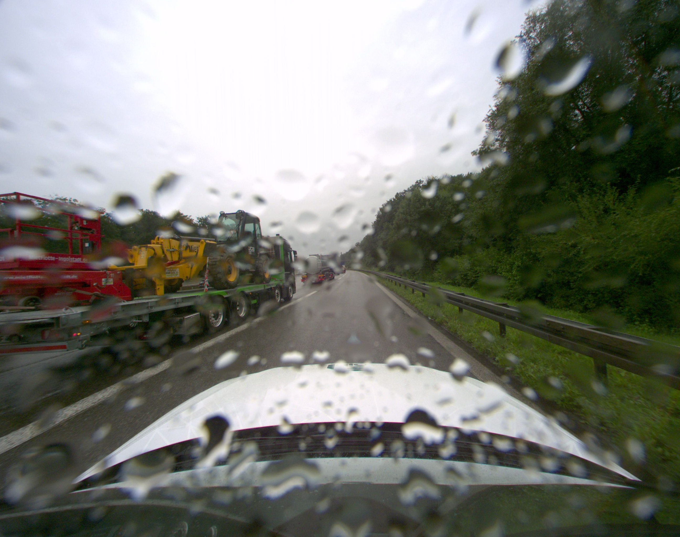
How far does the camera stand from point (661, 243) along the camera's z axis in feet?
18.6

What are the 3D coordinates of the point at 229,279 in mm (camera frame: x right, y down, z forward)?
(-3374, 362, 7432)

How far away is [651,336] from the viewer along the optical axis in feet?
17.5

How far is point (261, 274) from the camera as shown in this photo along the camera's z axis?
961 centimetres

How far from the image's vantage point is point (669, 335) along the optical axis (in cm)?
577

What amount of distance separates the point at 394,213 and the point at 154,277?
89.3 ft

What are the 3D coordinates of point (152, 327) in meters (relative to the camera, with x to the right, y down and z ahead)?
(-3.44, 1.07, 4.55)

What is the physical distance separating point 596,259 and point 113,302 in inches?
450

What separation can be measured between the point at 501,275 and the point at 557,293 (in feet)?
11.0

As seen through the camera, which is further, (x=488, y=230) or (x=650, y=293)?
(x=488, y=230)

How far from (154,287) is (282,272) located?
6.74 meters

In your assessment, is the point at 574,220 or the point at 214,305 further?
the point at 574,220

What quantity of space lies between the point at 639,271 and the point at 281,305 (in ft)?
37.7

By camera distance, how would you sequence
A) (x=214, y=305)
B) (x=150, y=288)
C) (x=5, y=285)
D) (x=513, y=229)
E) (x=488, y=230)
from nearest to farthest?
(x=5, y=285)
(x=150, y=288)
(x=214, y=305)
(x=513, y=229)
(x=488, y=230)

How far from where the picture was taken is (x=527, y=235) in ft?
39.6

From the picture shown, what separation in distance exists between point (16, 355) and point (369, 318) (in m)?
6.42

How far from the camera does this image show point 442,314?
280 inches

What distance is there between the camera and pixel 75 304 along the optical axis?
4435 mm

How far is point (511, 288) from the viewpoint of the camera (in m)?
11.7

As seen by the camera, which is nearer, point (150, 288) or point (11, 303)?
point (11, 303)

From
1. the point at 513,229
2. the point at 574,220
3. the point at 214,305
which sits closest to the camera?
the point at 214,305

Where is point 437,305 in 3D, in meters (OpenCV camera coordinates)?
(3.25, 1.35, 8.93)

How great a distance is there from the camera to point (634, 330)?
5818mm
